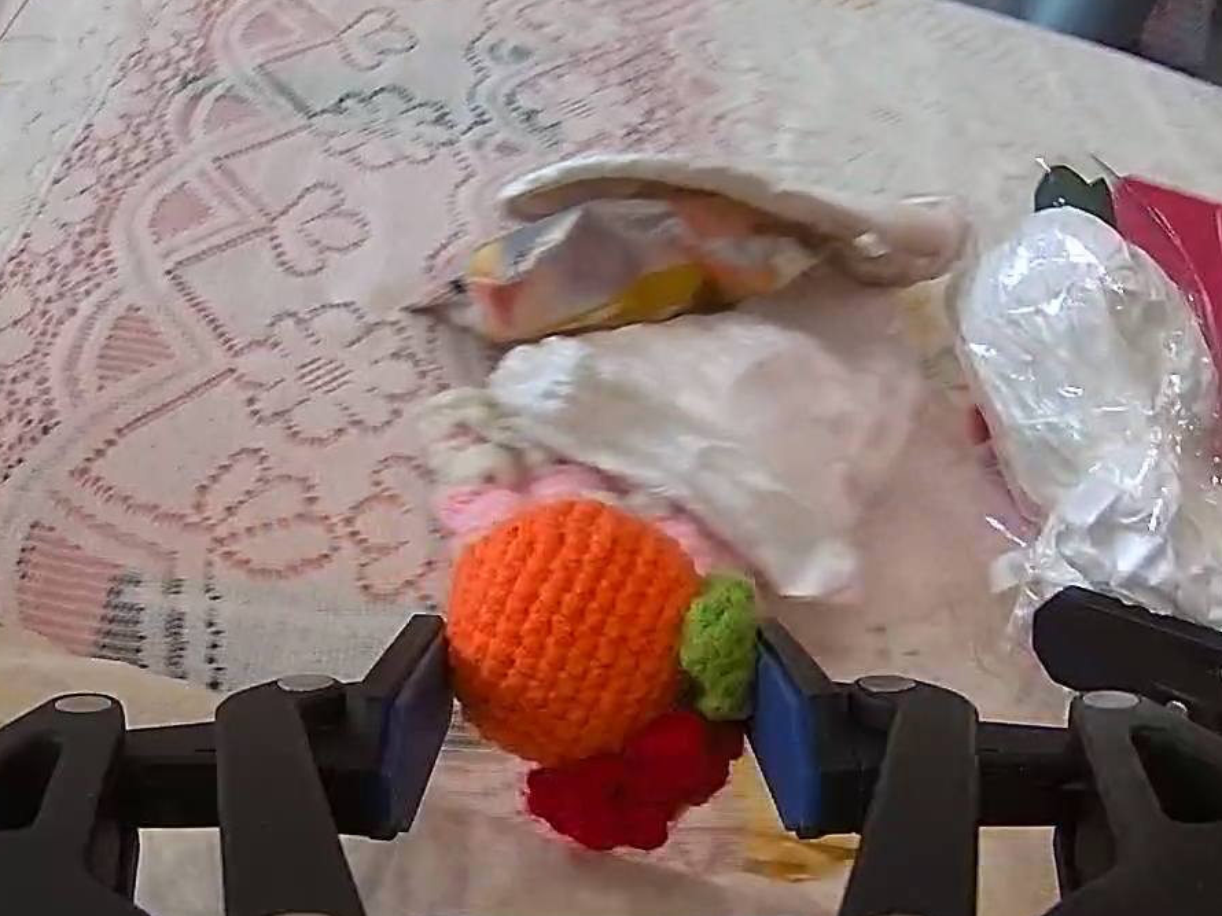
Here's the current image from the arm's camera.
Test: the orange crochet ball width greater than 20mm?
yep
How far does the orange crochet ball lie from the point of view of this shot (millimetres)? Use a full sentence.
In this image, the depth of the orange crochet ball is roughly 134mm.
